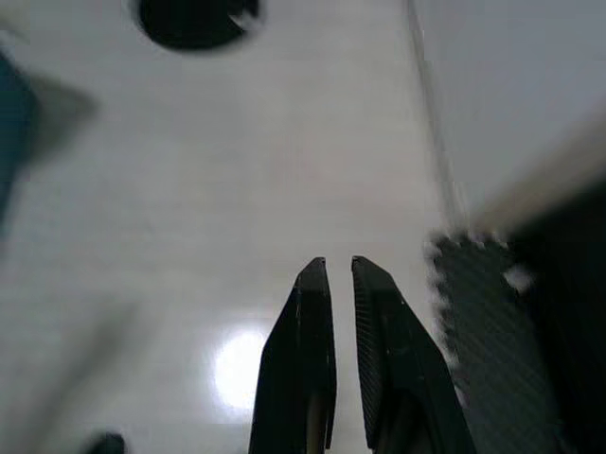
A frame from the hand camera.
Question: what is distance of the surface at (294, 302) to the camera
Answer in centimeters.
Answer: Roughly 8.3 cm

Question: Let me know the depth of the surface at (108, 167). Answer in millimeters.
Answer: Roughly 846 mm

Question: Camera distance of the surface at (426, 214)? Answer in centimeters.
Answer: Roughly 82.4 cm

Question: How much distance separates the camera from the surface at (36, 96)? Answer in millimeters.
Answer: Roughly 874 mm

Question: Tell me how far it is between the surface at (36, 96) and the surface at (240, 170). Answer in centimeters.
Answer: Roughly 49.6 cm

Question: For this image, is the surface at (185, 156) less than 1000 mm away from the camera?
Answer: Yes

